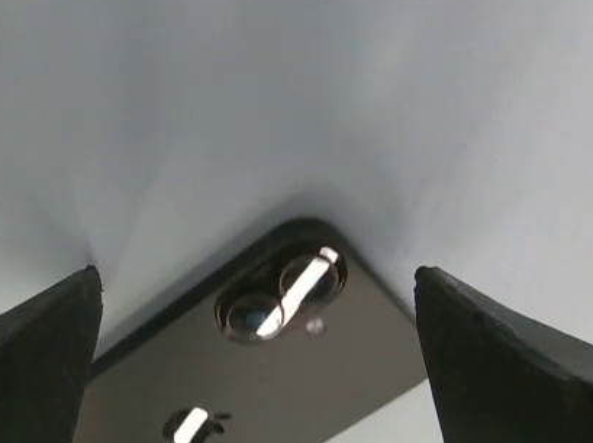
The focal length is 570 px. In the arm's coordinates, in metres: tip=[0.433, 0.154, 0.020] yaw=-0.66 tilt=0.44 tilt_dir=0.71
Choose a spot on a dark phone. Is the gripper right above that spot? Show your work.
Dark phone: at (244, 387)
Going straight down, the gripper lands at: (256, 284)
Offset right in the picture ≈ -0.004 m
Offset up in the picture ≈ -0.037 m
Picture right, in the arm's axes = (cos(yaw), sin(yaw)) = (cos(-0.66), sin(-0.66)) = (0.790, -0.613)
Picture up, in the arm's axes = (-sin(yaw), cos(yaw)) = (0.613, 0.790)
Move = offset right * picture right + offset up * picture up = -0.004 * (0.790, -0.613) + (-0.037) * (0.613, 0.790) = (-0.026, -0.027) m
Target = tip + move = (0.433, 0.154) + (-0.026, -0.027) = (0.407, 0.127) m
Length of the move = sqrt((-0.026)^2 + (-0.027)^2) = 0.037 m
Lined up (within 0.02 m)? 0.037 >= 0.02, so no
